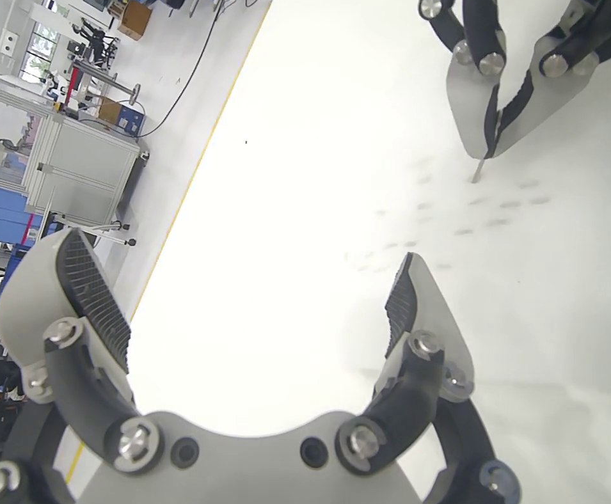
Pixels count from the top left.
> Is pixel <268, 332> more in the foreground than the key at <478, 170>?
no
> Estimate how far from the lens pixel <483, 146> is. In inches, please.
6.9 inches or so.
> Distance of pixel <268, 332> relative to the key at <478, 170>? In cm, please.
approx 21.0 centimeters
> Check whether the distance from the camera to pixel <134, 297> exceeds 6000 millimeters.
no
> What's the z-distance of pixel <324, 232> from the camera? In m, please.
Roughly 0.269 meters.
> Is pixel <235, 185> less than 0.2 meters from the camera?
no
